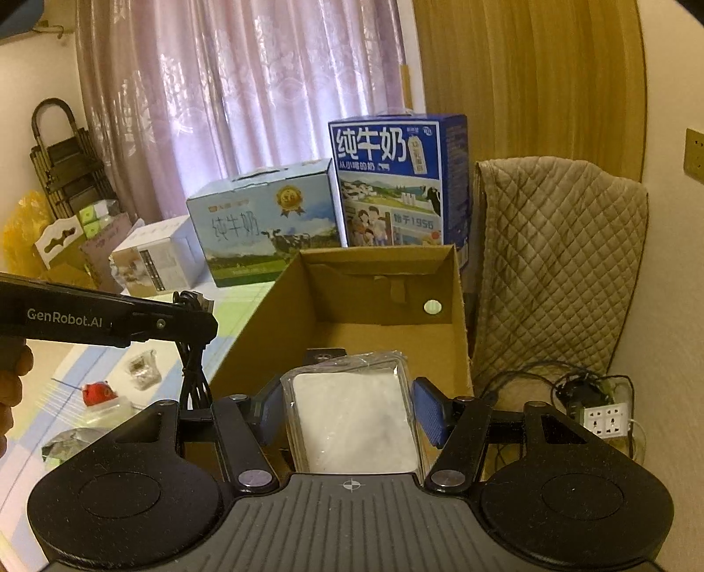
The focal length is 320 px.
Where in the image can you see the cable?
(193, 369)

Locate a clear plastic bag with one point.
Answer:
(352, 417)

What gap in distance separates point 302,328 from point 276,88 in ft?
4.18

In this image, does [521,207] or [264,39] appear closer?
[521,207]

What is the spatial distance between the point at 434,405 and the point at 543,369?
773mm

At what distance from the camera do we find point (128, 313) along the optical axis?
113 millimetres

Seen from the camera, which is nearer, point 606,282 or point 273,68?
point 606,282

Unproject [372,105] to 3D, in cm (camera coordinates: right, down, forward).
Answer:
(9.0, -82.3, 118.2)

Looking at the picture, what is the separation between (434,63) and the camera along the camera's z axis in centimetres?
45.4

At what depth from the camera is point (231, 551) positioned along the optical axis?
3.7 cm

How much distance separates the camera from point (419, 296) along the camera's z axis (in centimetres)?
44.9

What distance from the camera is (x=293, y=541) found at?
0.135ft

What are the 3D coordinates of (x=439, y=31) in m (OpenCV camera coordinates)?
(0.155, -0.480, 0.413)

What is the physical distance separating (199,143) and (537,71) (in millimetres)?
1516

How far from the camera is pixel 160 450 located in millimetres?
60

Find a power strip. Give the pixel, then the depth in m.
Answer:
(605, 417), 0.507 m

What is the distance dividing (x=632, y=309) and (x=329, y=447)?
2.675ft

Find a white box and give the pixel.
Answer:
(154,260)

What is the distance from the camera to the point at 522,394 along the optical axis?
0.70 metres

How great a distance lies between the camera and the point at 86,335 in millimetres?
95

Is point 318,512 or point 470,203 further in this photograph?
point 470,203
